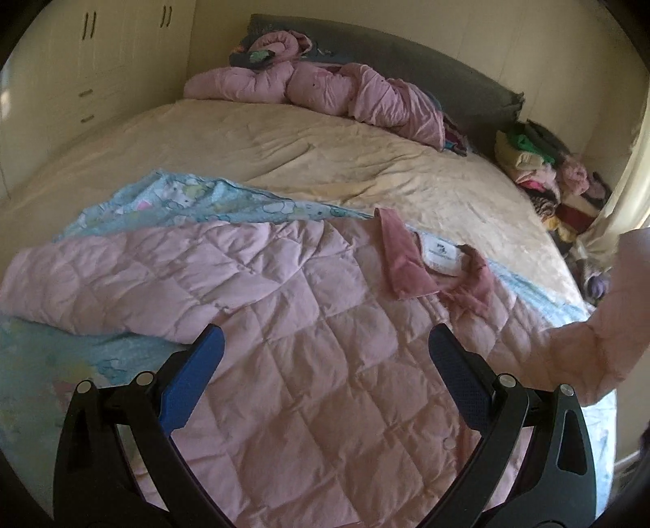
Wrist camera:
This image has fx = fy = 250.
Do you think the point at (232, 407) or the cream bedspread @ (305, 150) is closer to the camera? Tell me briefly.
Going with the point at (232, 407).
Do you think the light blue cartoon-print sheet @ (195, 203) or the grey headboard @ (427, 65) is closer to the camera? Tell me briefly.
Going with the light blue cartoon-print sheet.
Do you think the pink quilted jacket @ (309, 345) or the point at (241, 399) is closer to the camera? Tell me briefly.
Going with the point at (241, 399).
